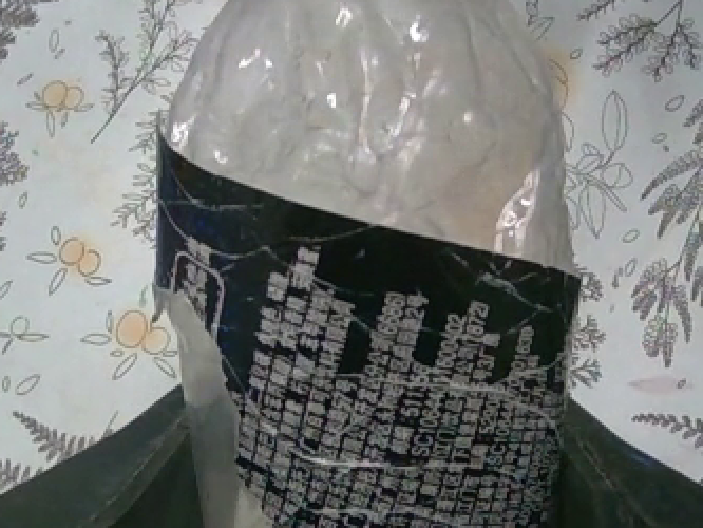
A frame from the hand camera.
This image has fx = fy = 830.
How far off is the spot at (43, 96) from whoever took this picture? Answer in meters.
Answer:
Around 0.311 m.
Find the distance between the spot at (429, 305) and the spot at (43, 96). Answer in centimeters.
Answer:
Around 26.3 cm.
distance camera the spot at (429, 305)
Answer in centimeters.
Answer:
Around 8.8 cm.
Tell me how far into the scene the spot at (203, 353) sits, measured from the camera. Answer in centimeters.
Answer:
Around 9.7 cm.
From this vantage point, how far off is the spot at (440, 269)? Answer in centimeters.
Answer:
Around 8.7 cm.
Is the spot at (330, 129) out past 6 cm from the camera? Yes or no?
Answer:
Yes.
